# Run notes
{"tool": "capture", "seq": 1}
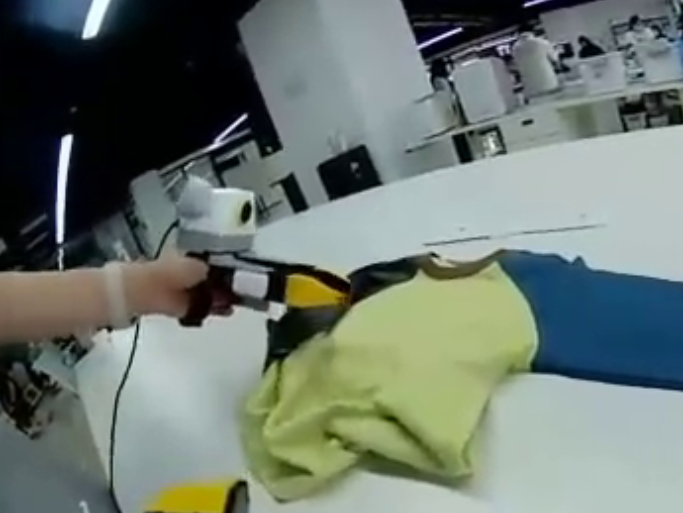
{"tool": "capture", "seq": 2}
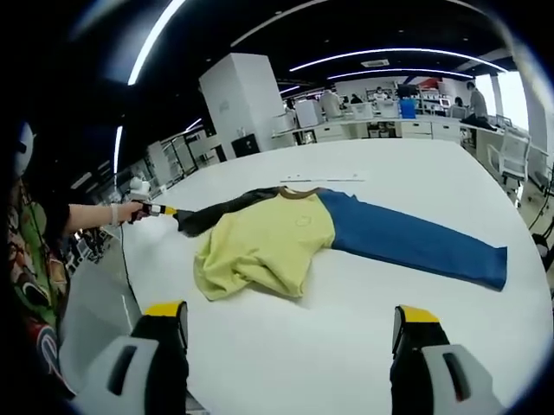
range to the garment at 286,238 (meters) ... 0.33
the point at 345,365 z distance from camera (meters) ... 0.13
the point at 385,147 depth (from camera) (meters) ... 0.69
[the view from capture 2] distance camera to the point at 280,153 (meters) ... 1.11
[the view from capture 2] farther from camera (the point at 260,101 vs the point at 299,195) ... point at 260,101
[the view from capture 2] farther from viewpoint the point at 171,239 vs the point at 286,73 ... point at 286,73
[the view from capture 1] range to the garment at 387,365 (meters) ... 0.36
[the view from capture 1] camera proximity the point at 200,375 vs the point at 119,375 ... point at 200,375
